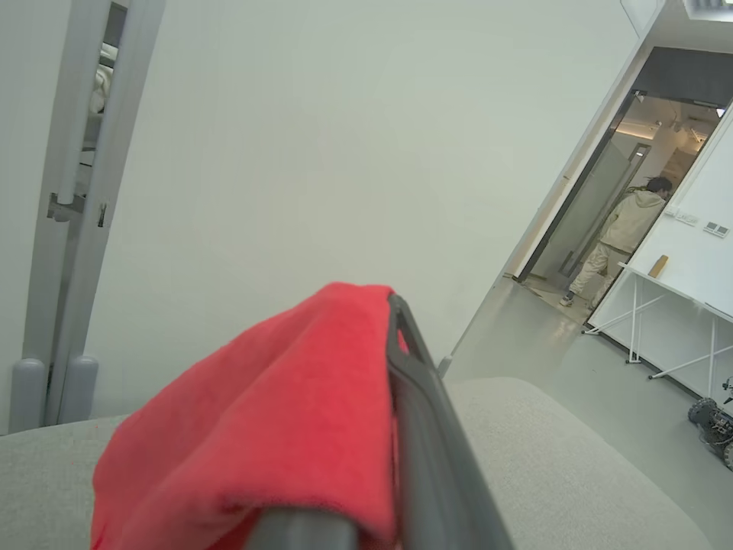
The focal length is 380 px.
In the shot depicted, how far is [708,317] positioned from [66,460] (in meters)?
4.115

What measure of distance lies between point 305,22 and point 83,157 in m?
0.351

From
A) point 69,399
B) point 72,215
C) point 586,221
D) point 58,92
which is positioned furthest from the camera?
point 586,221

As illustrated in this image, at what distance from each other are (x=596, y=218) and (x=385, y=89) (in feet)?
14.078

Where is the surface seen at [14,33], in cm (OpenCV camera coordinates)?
(-38.1, -26.2, 38.3)

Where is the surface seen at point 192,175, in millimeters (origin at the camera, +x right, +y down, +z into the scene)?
(-258, -147, 551)

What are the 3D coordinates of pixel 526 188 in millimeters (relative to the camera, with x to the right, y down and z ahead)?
(425, -230, 992)

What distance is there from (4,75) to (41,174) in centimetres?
11.5

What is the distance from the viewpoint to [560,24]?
30.56 inches

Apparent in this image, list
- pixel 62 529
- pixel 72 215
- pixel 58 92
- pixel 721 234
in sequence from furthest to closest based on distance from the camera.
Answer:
pixel 721 234, pixel 72 215, pixel 58 92, pixel 62 529

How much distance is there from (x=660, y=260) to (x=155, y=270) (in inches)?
164.12

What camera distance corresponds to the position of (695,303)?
122.04 inches

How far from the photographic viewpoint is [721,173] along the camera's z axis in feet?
10.256

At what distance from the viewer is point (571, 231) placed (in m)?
4.225

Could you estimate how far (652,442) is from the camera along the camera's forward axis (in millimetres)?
2131

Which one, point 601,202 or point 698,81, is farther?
point 601,202

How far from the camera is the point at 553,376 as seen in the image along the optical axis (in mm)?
2437

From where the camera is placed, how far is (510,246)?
1.083 meters

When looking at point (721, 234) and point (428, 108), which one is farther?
point (721, 234)

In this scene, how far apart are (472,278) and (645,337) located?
3295 mm

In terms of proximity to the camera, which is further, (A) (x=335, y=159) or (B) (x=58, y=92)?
(A) (x=335, y=159)

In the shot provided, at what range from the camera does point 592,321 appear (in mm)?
3817

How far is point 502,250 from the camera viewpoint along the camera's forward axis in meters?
1.078
